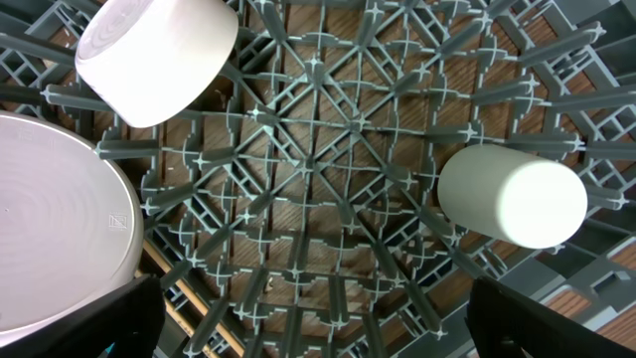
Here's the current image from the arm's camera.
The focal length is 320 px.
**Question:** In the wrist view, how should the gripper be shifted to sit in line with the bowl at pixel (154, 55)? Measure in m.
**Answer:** left by 0.099 m, up by 0.058 m

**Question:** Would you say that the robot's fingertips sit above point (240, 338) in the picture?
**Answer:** yes

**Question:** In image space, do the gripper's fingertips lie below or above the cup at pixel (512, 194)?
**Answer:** below

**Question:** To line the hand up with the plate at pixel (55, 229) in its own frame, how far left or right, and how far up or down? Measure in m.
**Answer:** left by 0.181 m, down by 0.053 m

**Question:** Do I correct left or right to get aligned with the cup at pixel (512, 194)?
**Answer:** right

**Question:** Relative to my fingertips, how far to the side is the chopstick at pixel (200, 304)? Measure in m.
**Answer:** left by 0.111 m

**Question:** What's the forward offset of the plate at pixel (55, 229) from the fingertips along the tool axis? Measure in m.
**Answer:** 0.114 m

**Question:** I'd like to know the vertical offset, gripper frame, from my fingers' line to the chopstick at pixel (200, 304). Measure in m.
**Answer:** down by 0.168 m

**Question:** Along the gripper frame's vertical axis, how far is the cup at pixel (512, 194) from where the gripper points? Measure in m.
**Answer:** down by 0.024 m

